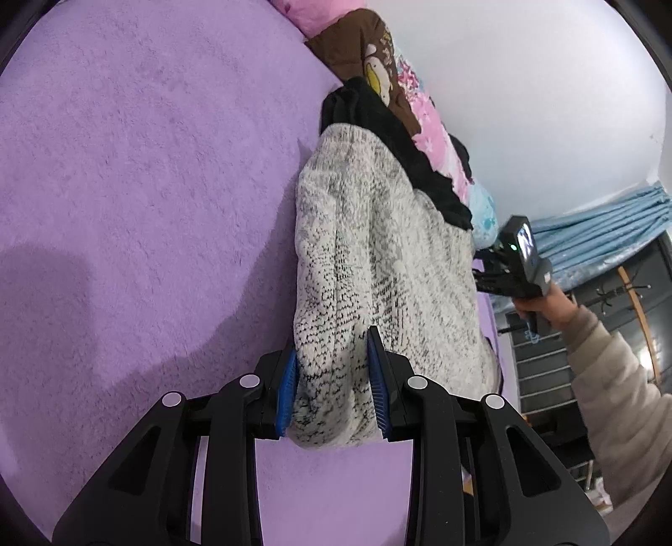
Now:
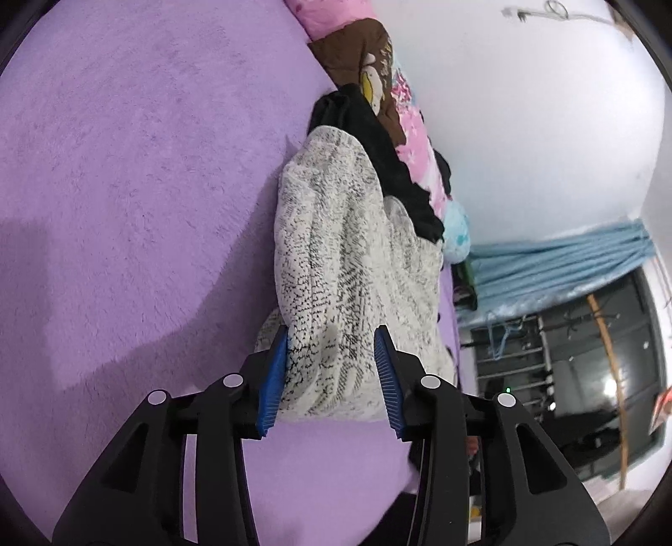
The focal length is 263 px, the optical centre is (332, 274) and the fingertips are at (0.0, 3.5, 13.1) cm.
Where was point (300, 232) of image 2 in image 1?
[324, 243]
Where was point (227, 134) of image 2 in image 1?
[231, 148]
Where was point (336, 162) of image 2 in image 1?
[353, 162]
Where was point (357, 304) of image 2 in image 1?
[395, 316]
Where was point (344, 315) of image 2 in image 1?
[382, 328]
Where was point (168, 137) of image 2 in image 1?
[164, 162]
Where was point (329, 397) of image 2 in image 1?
[370, 422]
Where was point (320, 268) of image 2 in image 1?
[348, 279]
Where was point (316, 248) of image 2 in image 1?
[343, 258]
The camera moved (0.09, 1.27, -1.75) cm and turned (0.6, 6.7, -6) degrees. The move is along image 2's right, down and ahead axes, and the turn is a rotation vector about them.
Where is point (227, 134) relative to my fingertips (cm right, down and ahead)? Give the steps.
Match in image 1: (231, 148)
Lens distortion: too large to triangulate
Depth by eye: about 17.9 cm
Right of the camera: about -8.5 cm
Down from the camera: about -11.4 cm
From the fingertips = (right, down, depth) - fingertips = (-8.5, -11.4, 17.9) - (0.0, 3.5, 13.1) = (-8.5, -14.9, 4.8) cm
Between the fingers? no
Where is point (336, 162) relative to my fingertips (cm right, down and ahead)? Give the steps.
Match in image 1: (353, 162)
Lens distortion: small
Corrected for the turn = (353, 162) rotated by (-0.6, -6.7, 6) degrees = (334, 167)
Parallax in y = 167 - 162 = 5 px, too small to triangulate
Depth by eye: about 23.3 cm
Right of the camera: about 0.4 cm
Down from the camera: about -10.6 cm
From the fingertips = (right, down, depth) - fingertips = (0.4, -10.6, 23.3) - (0.0, 3.5, 13.1) = (0.4, -14.1, 10.2) cm
Between the fingers? no
